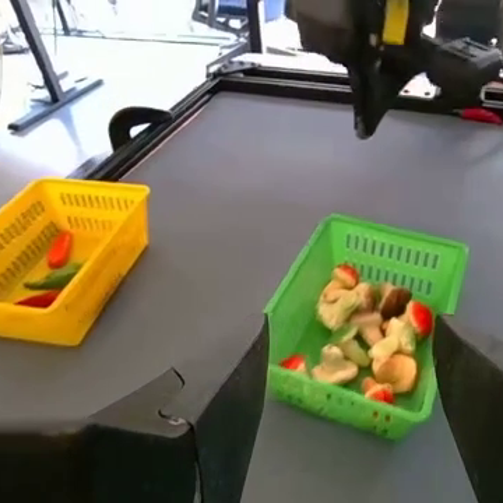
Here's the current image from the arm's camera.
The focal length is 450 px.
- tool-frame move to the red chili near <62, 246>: Left by 24.4 centimeters, down by 7.9 centimeters, forward by 29.8 centimeters
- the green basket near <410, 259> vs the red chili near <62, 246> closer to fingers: The green basket
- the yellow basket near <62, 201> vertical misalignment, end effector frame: Down by 4.1 centimeters
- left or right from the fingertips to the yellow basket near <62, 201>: Left
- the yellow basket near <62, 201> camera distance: 42.3 centimeters
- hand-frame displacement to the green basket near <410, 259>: Right by 6.4 centimeters, down by 6.7 centimeters, forward by 23.5 centimeters
